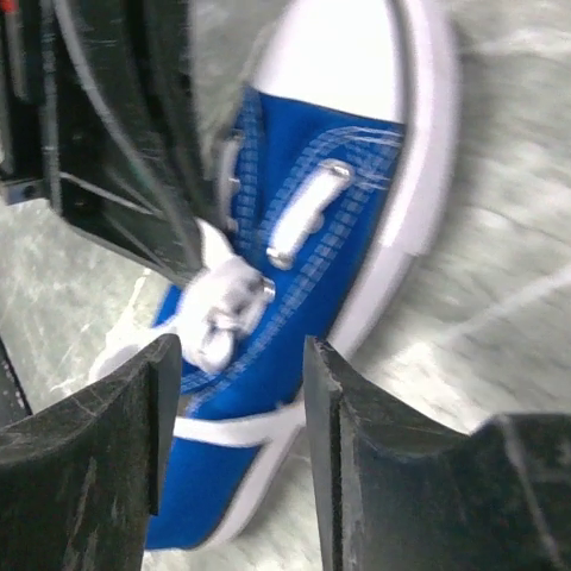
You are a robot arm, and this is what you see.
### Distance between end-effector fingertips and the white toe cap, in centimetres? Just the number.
9.7

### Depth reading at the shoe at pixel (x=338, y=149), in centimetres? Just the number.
16.8

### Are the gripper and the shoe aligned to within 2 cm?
nope

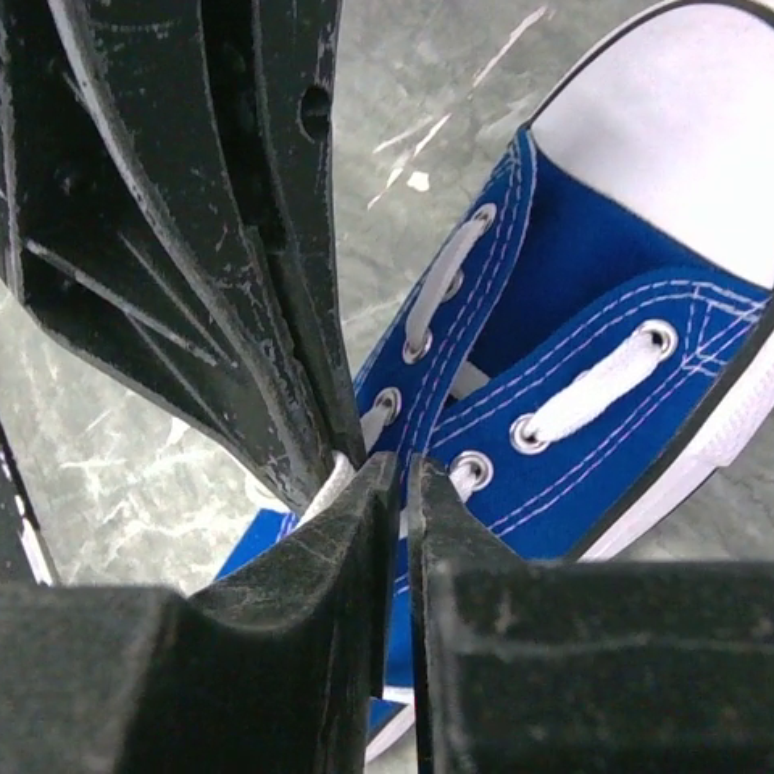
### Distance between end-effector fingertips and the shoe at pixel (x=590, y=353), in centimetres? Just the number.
4.8

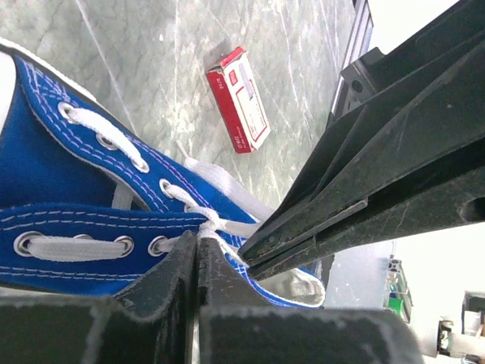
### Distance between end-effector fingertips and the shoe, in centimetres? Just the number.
6.7

